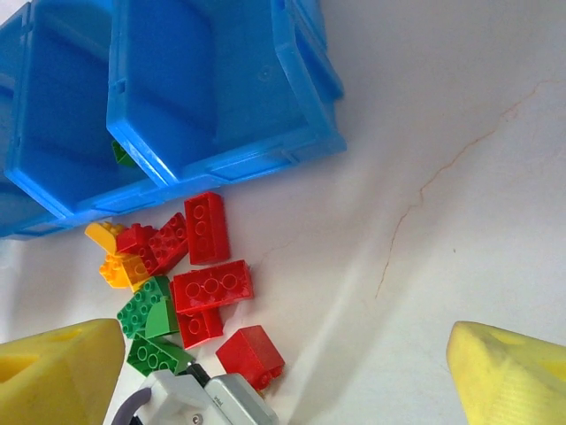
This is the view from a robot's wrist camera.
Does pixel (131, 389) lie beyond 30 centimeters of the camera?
Yes.

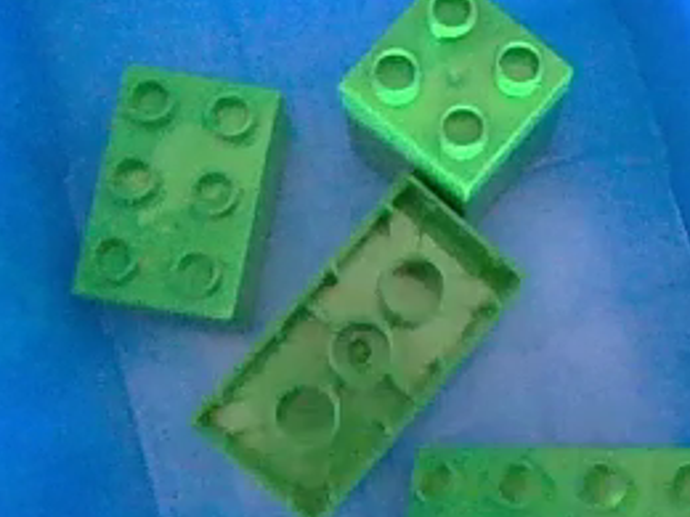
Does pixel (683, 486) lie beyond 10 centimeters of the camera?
Yes.

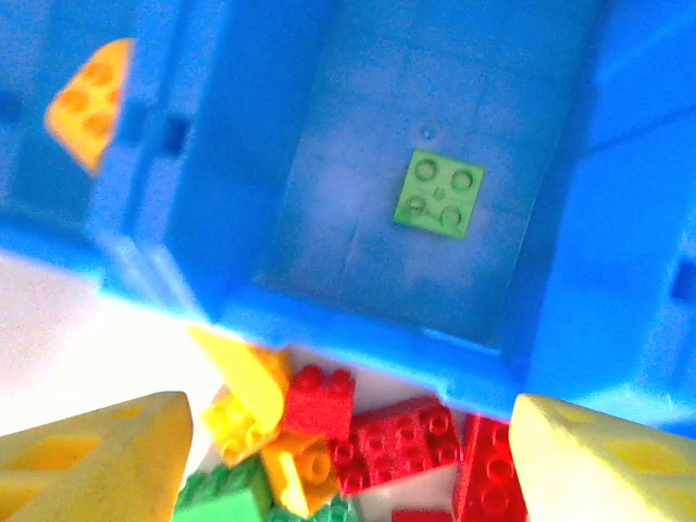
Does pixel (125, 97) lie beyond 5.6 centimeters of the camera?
Yes.

